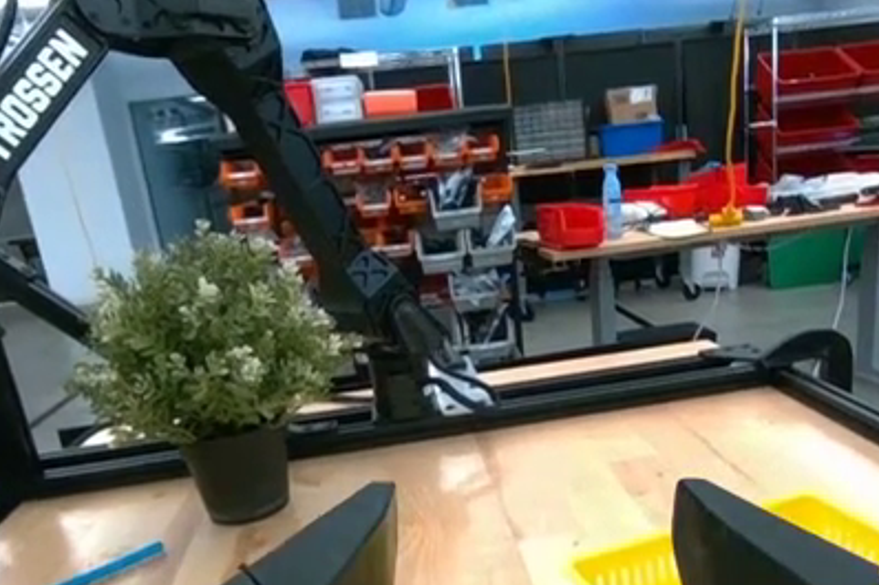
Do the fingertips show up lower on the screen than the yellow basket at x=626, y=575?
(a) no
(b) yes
(a)
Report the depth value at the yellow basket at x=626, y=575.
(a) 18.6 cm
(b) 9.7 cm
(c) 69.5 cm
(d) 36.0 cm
(d)
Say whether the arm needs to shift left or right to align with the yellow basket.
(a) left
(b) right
(b)
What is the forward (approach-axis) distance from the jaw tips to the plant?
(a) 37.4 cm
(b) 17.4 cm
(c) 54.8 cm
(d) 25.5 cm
(a)
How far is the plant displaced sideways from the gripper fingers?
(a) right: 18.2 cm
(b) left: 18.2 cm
(b)
